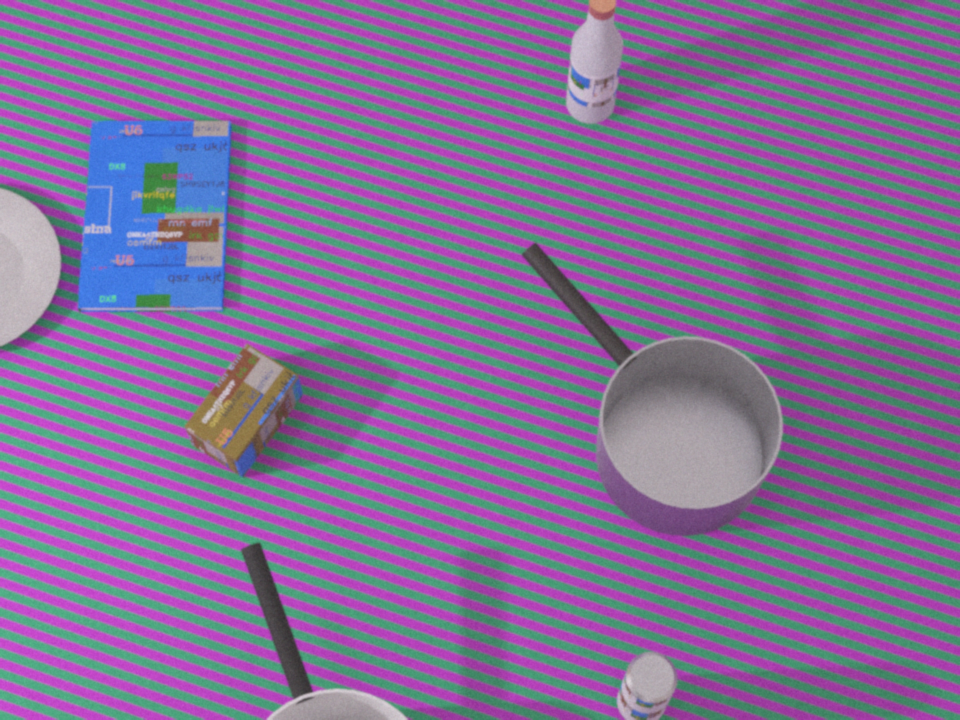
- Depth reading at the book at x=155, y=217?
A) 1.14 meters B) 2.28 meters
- B
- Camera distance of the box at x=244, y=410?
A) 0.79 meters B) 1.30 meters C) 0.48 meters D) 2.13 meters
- D
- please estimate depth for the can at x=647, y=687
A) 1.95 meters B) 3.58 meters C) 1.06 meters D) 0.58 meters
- A
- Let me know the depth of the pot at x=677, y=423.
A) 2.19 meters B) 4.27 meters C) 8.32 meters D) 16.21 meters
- A
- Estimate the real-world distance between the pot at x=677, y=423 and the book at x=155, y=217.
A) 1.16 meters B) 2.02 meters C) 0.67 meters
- C
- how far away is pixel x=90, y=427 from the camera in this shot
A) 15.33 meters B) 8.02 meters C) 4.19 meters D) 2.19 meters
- D
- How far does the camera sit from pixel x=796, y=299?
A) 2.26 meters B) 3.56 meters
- A
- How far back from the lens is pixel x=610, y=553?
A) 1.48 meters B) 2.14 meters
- B
